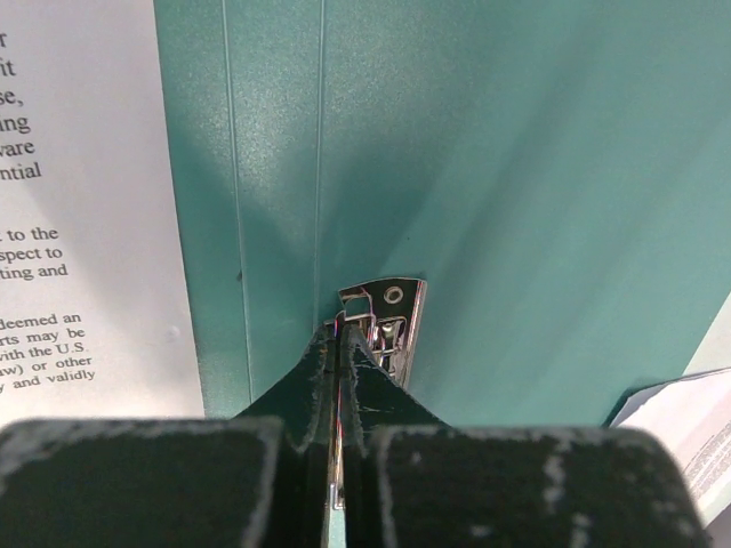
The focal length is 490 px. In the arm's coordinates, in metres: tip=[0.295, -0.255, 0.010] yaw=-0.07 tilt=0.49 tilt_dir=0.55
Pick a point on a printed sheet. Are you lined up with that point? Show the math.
Printed sheet: pixel (5, 228)
Going straight down, the gripper lands at: (338, 337)
Gap right in the picture: about -0.071 m
Gap up in the picture: about 0.054 m
Picture right, in the arm's axes = (cos(yaw), sin(yaw)) = (cos(-0.07), sin(-0.07)) = (0.998, -0.070)
Picture up, in the arm's axes = (-sin(yaw), cos(yaw)) = (0.070, 0.998)
Move = gap right * picture right + gap up * picture up = -0.071 * (0.998, -0.070) + 0.054 * (0.070, 0.998) = (-0.067, 0.059) m
Goal = tip + move = (0.295, -0.255) + (-0.067, 0.059) = (0.228, -0.196) m
Distance to move = sqrt((-0.067)^2 + 0.059^2) = 0.089 m
Lined up (within 0.02 m)? 0.089 >= 0.02, so no
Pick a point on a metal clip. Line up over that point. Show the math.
Metal clip: pixel (387, 325)
Going straight down, the gripper lands at: (338, 337)
Gap right in the picture: about 0.016 m
Gap up in the picture: about 0.001 m
Picture right, in the arm's axes = (cos(yaw), sin(yaw)) = (cos(-0.07), sin(-0.07)) = (0.998, -0.070)
Picture up, in the arm's axes = (-sin(yaw), cos(yaw)) = (0.070, 0.998)
Move = gap right * picture right + gap up * picture up = 0.016 * (0.998, -0.070) + 0.001 * (0.070, 0.998) = (0.016, 0.000) m
Goal = tip + move = (0.295, -0.255) + (0.016, 0.000) = (0.311, -0.255) m
Distance to move = sqrt(0.016^2 + 0.000^2) = 0.016 m
Lined up before the move (within 0.02 m)? 0.016 < 0.02, so yes
